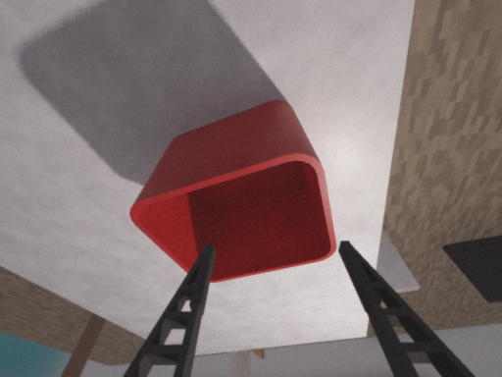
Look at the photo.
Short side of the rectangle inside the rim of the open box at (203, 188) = 13.7 cm
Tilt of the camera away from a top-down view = 39 deg
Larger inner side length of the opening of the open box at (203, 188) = 16.1 cm
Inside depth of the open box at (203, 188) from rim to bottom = 11.9 cm
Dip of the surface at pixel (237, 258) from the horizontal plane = 90 deg
